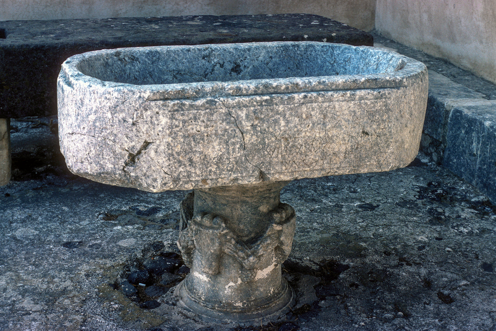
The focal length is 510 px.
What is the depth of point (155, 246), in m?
2.34
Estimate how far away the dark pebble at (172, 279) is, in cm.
211.5
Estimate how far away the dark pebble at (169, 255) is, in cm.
227.7
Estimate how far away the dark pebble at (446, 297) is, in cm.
192.8
